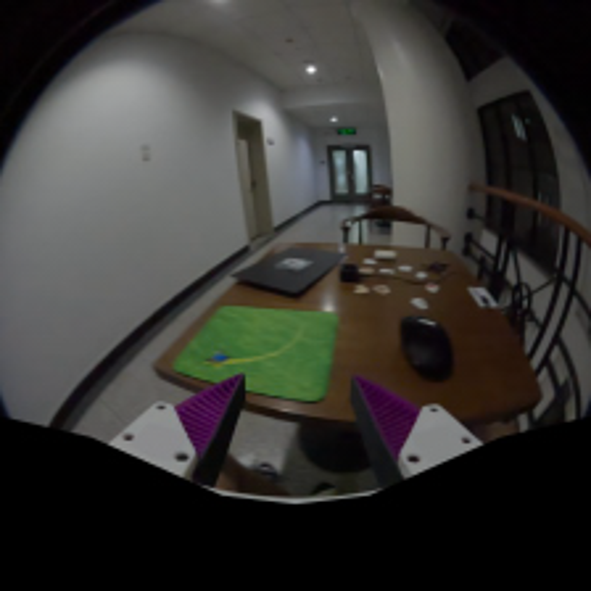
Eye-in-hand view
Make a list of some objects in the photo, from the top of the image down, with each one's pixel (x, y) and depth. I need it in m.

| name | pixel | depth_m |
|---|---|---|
| wooden chair | [391, 212] | 1.322 |
| black laptop | [291, 270] | 0.632 |
| small black box | [349, 273] | 0.560 |
| white card | [478, 294] | 0.453 |
| black computer mouse | [426, 344] | 0.286 |
| green mouse pad | [280, 354] | 0.364 |
| small white piece | [156, 436] | 0.068 |
| small white piece | [434, 439] | 0.068 |

